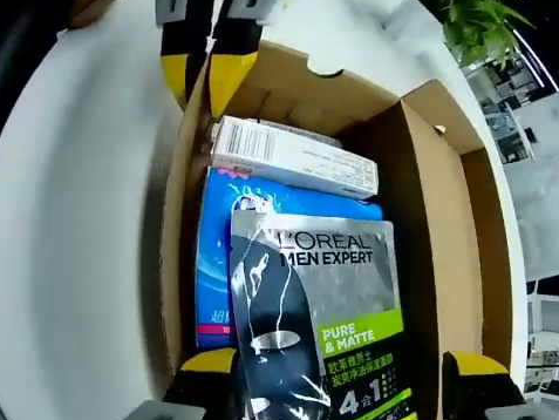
| depth order the surface at (420, 49) vs the surface at (457, 372) - farther | The surface at (420, 49). |
| range to the surface at (469, 283) | 7.1 inches. |
| measured depth of the surface at (239, 197) | 5.4 inches. |
| measured depth of the surface at (244, 292) | 4.6 inches. |
